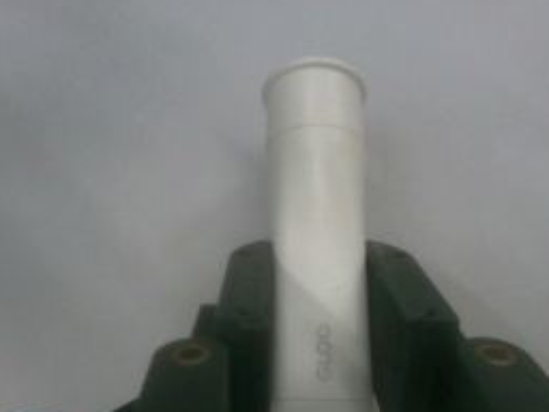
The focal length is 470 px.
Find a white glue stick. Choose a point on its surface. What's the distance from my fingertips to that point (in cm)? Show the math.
Where the fingertips would meet: pixel (312, 274), depth ≈ 11.2 cm
White glue stick: pixel (318, 280), depth ≈ 8.0 cm
Forward = object depth - fingertip depth = 8.0 - 11.2 = -3.2 cm
Right of the fingertips ≈ -0.2 cm
Down from the fingertips ≈ -0.1 cm
Distance = √(forward² + right² + down²) = √((-3.2)² + (-0.2)² + (-0.1)²) = 3.2 cm
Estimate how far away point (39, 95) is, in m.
0.159
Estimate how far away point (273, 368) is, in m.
0.080
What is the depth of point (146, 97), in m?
0.156
